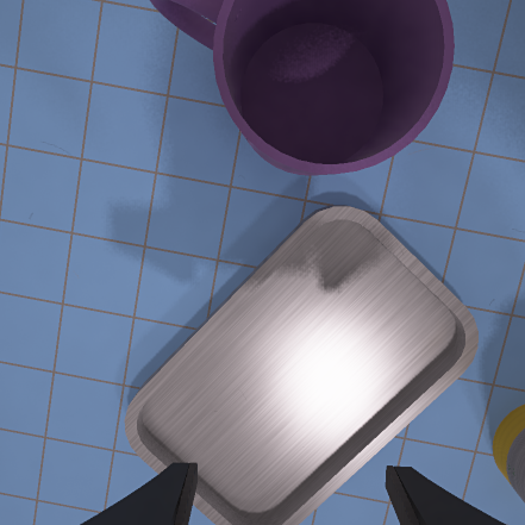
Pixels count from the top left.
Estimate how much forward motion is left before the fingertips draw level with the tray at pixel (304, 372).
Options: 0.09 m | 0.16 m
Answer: 0.09 m
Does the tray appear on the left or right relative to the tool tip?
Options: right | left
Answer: right
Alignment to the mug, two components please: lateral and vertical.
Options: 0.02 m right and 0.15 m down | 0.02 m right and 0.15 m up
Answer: 0.02 m right and 0.15 m up
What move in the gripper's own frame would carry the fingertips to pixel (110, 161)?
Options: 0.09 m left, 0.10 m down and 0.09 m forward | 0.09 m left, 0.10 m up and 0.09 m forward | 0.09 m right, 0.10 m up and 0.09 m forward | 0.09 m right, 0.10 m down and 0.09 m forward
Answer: 0.09 m left, 0.10 m up and 0.09 m forward
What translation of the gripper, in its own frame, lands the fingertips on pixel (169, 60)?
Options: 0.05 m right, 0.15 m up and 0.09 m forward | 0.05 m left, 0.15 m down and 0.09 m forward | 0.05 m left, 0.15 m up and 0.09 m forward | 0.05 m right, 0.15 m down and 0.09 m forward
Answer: 0.05 m left, 0.15 m up and 0.09 m forward
